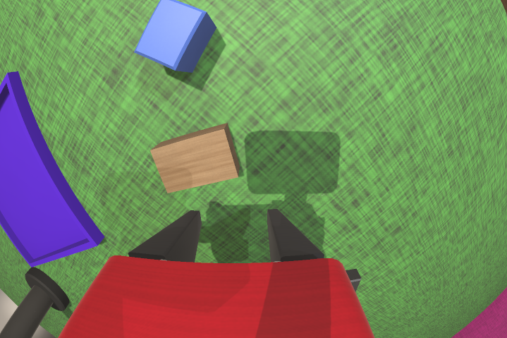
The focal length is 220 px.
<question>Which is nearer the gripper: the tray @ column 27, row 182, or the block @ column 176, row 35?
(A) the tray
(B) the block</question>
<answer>B</answer>
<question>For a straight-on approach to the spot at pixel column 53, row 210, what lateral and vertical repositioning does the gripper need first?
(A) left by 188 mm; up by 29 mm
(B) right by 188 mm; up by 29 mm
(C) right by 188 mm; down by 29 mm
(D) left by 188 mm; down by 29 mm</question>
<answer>D</answer>
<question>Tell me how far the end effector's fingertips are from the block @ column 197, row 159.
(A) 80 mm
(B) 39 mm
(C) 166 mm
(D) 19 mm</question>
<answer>B</answer>
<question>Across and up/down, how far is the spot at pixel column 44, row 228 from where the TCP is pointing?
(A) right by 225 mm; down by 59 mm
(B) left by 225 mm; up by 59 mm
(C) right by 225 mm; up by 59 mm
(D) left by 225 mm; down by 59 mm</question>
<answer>D</answer>
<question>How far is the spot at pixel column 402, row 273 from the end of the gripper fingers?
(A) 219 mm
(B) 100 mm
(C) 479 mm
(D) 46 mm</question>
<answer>A</answer>
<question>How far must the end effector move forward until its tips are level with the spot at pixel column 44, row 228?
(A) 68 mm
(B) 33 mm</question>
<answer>B</answer>
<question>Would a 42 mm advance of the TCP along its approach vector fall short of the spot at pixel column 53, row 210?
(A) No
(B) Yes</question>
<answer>A</answer>
